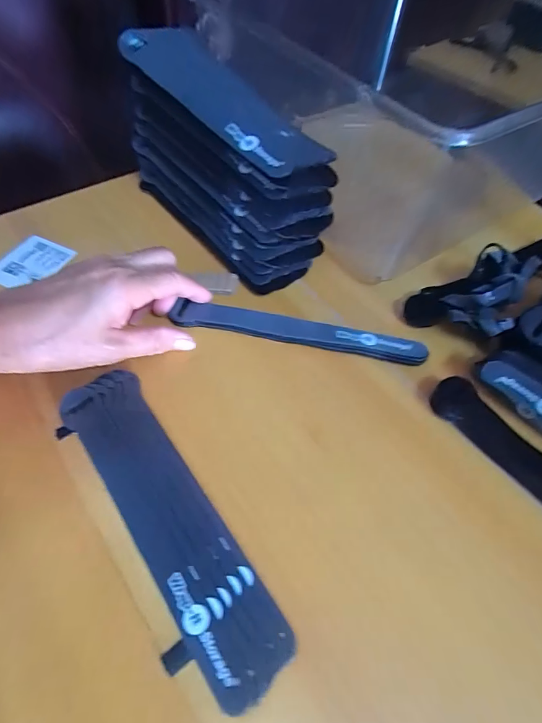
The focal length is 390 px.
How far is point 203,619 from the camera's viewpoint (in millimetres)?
198

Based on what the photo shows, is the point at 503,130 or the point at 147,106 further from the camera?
the point at 503,130

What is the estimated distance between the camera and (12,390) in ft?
0.86

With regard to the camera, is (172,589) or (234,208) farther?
(234,208)

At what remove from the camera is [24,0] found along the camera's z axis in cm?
37.9

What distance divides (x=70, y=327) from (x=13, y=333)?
29mm

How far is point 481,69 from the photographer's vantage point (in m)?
0.63

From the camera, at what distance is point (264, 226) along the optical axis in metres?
0.29

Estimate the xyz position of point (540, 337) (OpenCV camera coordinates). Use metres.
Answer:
(0.181, -0.016, 0.262)

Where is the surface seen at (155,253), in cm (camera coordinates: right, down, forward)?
(-7.9, -7.4, 26.8)

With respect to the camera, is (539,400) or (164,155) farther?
(164,155)

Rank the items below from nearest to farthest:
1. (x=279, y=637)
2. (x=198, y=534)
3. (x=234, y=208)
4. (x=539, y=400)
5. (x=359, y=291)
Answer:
(x=279, y=637) < (x=198, y=534) < (x=539, y=400) < (x=234, y=208) < (x=359, y=291)

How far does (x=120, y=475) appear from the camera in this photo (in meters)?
0.24

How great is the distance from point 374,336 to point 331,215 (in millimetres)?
101

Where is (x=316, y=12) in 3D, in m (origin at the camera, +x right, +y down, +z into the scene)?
(0.054, -0.415, 0.463)

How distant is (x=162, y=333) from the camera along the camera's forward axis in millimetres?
269

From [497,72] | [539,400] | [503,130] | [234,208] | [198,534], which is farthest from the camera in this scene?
[497,72]

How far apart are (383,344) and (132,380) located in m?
0.18

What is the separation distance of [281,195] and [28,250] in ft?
0.77

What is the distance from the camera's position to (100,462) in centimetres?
24.2

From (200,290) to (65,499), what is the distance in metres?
0.17

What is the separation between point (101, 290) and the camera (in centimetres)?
22.9

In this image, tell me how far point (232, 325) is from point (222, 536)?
0.15 m
